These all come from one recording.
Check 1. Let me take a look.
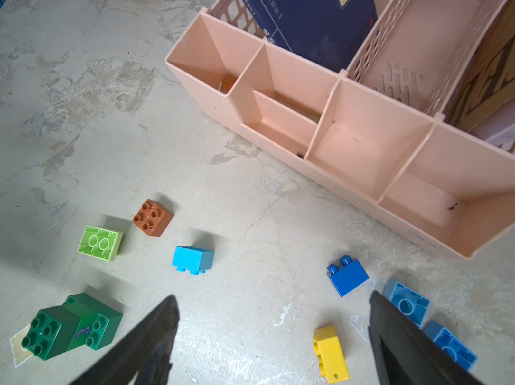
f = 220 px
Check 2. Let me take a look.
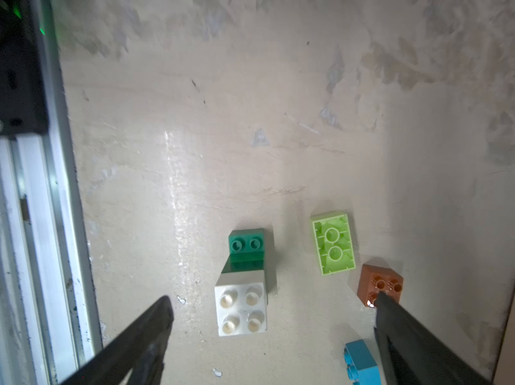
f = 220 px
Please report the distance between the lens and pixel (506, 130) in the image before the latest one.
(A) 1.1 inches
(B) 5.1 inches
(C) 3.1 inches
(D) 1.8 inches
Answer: (B)
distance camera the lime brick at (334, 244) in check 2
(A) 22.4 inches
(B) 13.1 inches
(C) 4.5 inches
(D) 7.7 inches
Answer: (D)
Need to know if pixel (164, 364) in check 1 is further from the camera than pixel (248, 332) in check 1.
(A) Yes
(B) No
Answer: (B)
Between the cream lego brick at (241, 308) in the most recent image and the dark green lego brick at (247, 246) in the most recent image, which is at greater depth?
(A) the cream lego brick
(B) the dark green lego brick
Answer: (B)
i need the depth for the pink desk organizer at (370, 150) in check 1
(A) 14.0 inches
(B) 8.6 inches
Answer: (B)
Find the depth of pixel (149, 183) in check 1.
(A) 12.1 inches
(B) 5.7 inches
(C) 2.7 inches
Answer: (A)
